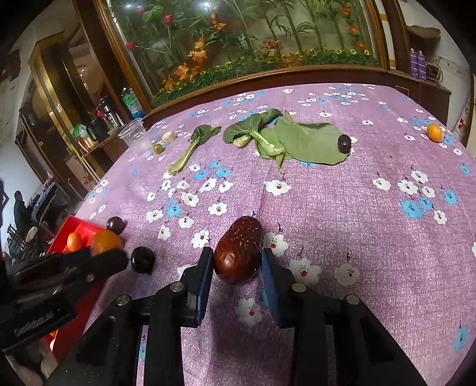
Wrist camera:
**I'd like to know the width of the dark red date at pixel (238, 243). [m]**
About 0.030 metres.

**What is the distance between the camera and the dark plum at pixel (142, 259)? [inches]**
About 6.2 inches.

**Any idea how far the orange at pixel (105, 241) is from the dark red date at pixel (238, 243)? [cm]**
About 10.6 centimetres.

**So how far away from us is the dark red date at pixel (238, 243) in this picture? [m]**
About 0.112 metres.

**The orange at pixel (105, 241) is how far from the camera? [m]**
About 0.117 metres.

